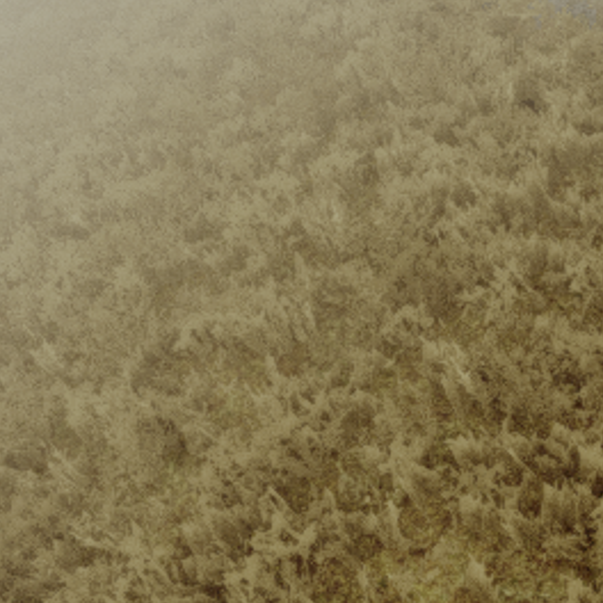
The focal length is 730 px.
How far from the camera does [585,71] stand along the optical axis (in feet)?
19.5

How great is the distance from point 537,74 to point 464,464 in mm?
3791

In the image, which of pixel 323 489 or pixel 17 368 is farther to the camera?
pixel 17 368

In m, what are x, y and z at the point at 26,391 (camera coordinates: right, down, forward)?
(-2.16, 0.69, 5.93)

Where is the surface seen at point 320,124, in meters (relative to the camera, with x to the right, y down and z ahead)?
(0.20, -1.78, 7.15)

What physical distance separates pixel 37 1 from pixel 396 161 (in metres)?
9.51

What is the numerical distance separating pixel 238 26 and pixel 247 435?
19.6 feet

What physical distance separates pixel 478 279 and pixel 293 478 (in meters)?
1.84

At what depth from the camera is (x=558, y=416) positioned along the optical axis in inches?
166

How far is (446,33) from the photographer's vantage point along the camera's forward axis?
711 centimetres

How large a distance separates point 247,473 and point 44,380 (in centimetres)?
232

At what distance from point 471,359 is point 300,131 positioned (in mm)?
3318

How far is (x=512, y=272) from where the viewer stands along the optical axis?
16.5ft

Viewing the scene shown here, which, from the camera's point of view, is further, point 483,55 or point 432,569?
point 483,55

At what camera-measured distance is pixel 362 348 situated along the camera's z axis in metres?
4.98

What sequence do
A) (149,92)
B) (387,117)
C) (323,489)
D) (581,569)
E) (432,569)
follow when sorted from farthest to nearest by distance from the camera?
(149,92), (387,117), (323,489), (432,569), (581,569)

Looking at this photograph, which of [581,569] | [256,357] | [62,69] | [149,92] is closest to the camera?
[581,569]

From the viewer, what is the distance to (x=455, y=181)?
5668mm

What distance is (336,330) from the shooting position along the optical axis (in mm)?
5369

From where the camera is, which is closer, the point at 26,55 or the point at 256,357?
the point at 256,357

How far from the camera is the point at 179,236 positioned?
6.51 metres

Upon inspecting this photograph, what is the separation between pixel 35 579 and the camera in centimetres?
489

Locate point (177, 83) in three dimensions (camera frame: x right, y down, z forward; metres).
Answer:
(-1.47, -2.62, 8.57)
